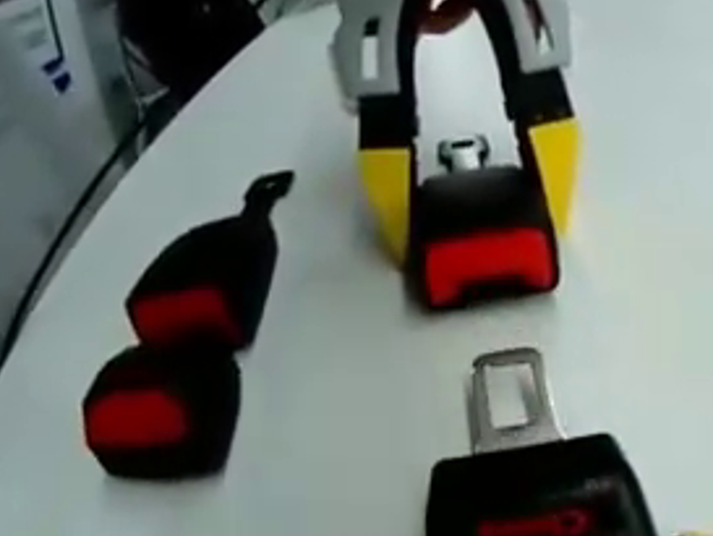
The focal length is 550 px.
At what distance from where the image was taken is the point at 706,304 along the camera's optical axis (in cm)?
16.6

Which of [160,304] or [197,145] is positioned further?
[197,145]

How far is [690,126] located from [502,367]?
0.751 ft

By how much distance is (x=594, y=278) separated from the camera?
0.19m

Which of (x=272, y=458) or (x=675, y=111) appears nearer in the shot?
(x=272, y=458)

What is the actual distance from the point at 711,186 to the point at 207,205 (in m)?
0.29

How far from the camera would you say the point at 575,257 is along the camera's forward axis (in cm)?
20.6

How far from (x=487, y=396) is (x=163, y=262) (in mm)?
142

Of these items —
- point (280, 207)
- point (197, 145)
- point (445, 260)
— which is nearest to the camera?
point (445, 260)

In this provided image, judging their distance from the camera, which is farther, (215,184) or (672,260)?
(215,184)

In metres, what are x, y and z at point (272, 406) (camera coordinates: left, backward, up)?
(0.030, -0.184, -0.046)

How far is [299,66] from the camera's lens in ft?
1.94

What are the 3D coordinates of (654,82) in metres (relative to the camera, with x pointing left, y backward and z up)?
(-0.214, -0.355, 0.146)

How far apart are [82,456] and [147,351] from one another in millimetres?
57

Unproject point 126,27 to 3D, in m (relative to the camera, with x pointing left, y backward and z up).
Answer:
(0.641, -1.258, 0.606)

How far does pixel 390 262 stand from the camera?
0.769ft

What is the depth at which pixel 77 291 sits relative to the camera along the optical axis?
0.30 metres

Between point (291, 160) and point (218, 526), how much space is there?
0.25 meters

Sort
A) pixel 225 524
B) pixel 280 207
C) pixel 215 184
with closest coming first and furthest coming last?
1. pixel 225 524
2. pixel 280 207
3. pixel 215 184

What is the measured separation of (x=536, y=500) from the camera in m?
0.10

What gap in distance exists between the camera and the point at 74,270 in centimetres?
32.1

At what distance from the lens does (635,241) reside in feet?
0.67

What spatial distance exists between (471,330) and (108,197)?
1.113ft
